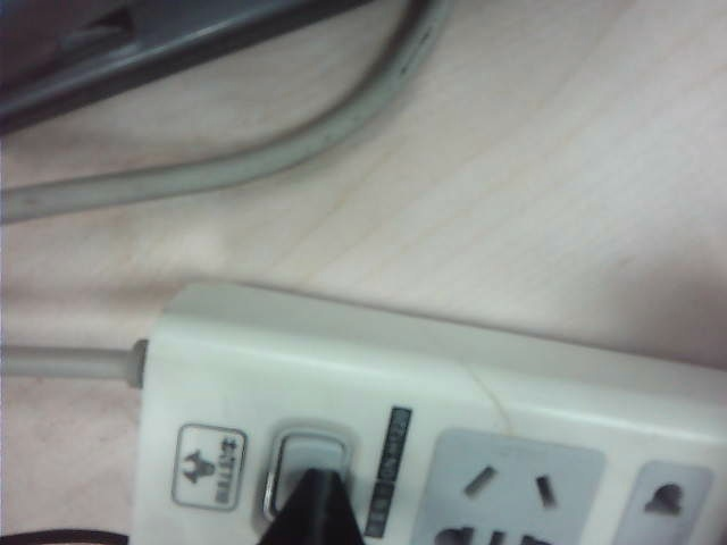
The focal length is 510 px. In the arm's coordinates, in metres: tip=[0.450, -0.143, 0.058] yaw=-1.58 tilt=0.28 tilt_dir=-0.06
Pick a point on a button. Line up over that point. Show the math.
Button: at (303, 466)
Going straight down, the gripper lands at: (334, 393)
Error right in the image: about -0.004 m
Error up in the image: about 0.004 m
Image right, in the arm's axes = (cos(yaw), sin(yaw)) = (cos(-1.58), sin(-1.58)) = (-0.009, -1.000)
Image up, in the arm's axes = (-sin(yaw), cos(yaw)) = (1.000, -0.009)
Move = error right * image right + error up * image up = -0.004 * (-0.009, -1.000) + 0.004 * (1.000, -0.009) = (0.004, 0.004) m
Goal = tip + move = (0.450, -0.143) + (0.004, 0.004) = (0.454, -0.139) m
Length of the move = sqrt(0.004^2 + 0.004^2) = 0.006 m
Lined up to begin with (within 0.02 m)? 0.006 < 0.02, so yes
